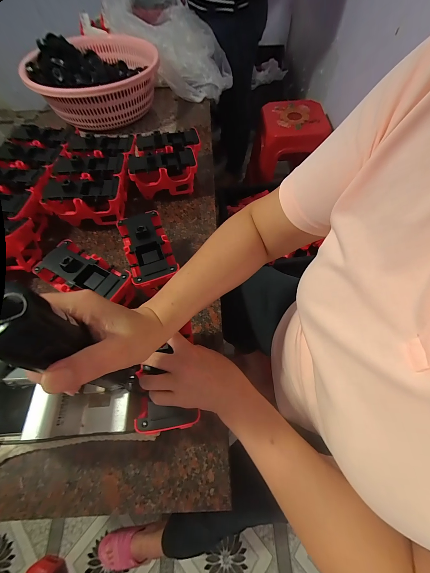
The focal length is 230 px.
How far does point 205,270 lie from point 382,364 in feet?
0.612

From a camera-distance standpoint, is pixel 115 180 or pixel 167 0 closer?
pixel 115 180

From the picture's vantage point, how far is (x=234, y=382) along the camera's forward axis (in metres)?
0.286

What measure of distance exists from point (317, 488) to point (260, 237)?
10.66 inches

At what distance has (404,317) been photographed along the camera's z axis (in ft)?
0.540

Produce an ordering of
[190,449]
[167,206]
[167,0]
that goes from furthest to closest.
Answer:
[167,0]
[167,206]
[190,449]

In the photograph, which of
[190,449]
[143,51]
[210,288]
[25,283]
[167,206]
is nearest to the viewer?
[210,288]

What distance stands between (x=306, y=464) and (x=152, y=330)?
20.3 cm

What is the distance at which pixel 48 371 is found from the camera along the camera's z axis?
0.130 meters

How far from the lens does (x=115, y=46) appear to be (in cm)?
80.0

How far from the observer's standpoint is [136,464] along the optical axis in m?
0.334

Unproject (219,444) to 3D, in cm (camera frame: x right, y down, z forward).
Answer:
(0.6, 23.4, 34.5)

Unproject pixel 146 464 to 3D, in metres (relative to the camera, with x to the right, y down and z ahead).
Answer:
(-0.098, 0.255, 0.334)

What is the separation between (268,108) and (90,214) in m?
1.130

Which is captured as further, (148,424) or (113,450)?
(113,450)

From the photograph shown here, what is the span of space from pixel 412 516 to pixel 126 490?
1.084 feet

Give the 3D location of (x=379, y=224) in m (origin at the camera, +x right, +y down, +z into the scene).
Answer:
(0.126, -0.048, 0.179)

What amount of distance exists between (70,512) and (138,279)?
0.327 m

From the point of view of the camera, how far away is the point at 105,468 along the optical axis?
13.11 inches

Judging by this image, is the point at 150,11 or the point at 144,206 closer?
the point at 144,206

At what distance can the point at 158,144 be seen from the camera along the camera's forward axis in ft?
1.820

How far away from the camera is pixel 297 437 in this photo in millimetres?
256

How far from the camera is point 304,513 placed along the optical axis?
0.216 m
